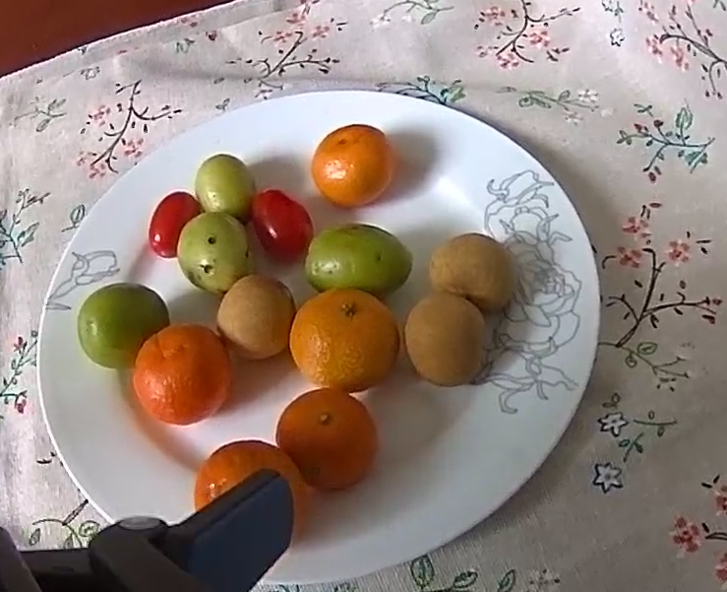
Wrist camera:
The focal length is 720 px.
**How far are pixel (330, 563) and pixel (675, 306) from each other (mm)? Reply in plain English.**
About 152 mm, straight-line.

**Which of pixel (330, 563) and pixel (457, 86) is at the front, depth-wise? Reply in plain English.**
Pixel (330, 563), it seems.

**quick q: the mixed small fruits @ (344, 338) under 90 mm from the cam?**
no

